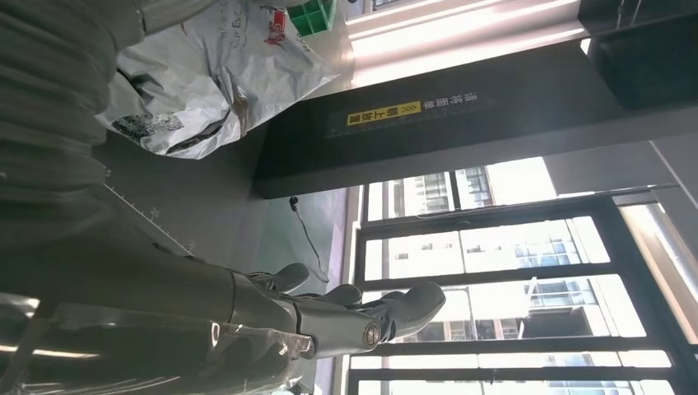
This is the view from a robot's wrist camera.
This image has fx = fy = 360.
[INFO] the surface at (309,259) camera distance: 71 cm
